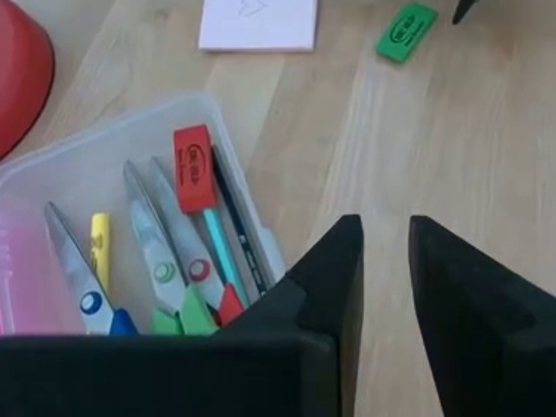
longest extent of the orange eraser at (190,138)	1.9 inches
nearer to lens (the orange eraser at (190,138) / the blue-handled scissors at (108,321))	The blue-handled scissors
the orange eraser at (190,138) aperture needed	0.8 inches
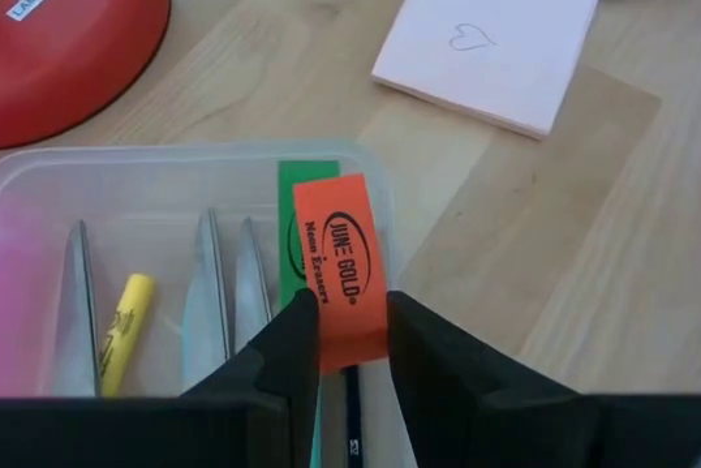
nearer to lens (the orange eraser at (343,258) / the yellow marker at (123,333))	The orange eraser
